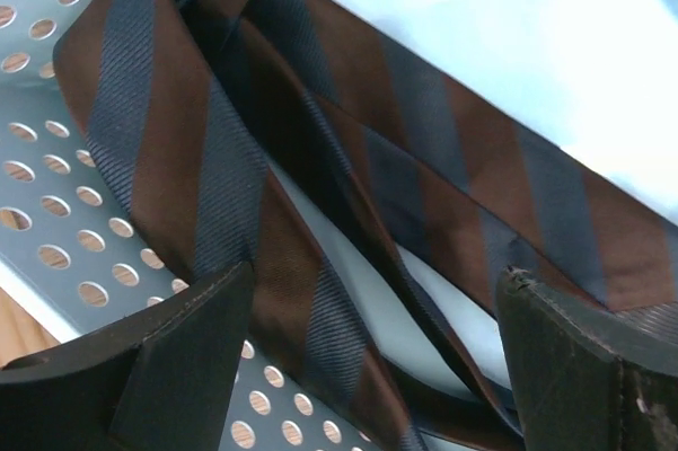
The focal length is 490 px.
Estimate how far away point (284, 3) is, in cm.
16.8
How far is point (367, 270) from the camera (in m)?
0.198
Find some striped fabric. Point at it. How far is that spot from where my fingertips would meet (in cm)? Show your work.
Where the fingertips would meet: at (370, 273), depth ≈ 14.9 cm
Striped fabric: at (278, 83), depth ≈ 16.7 cm
Forward = object depth - fingertip depth = 16.7 - 14.9 = 1.8 cm
Right of the fingertips ≈ -3.2 cm
Down from the fingertips ≈ -6.2 cm
Distance = √(forward² + right² + down²) = √(1.8² + (-3.2)² + (-6.2)²) = 7.2 cm
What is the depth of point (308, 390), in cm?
17.0
